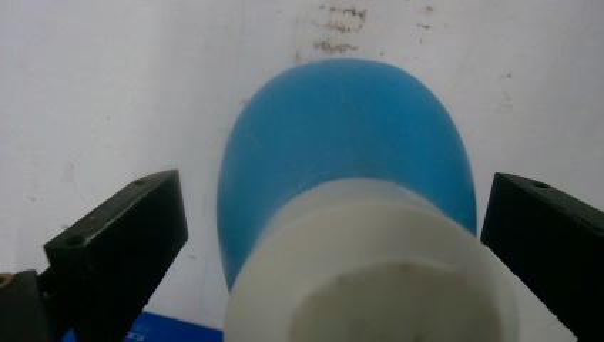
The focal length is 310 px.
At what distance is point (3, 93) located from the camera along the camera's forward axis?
0.219 meters

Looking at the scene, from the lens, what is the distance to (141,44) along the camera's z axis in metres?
0.208

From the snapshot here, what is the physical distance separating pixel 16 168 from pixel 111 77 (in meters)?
0.105

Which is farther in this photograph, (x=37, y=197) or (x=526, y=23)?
(x=37, y=197)

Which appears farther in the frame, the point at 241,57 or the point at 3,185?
the point at 3,185

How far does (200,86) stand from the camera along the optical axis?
21.2 cm

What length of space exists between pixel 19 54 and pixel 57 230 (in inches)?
5.08

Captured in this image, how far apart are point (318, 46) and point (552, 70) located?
153 mm

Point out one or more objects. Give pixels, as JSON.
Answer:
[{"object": "upright blue plastic bottle", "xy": [345, 158]}]

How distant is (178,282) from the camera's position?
243 millimetres

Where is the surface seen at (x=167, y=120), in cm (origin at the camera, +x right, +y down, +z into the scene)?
(-9.5, -3.6, 21.7)

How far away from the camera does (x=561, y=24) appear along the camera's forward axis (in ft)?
0.638

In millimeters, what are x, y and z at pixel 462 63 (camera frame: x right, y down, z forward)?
(105, -71, 201)

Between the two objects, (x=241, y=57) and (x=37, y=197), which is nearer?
(x=241, y=57)

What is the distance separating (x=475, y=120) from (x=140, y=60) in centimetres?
23.1

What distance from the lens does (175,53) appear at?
20.8 centimetres

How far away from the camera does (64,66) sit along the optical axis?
0.213m

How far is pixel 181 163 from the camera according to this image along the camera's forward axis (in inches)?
8.78
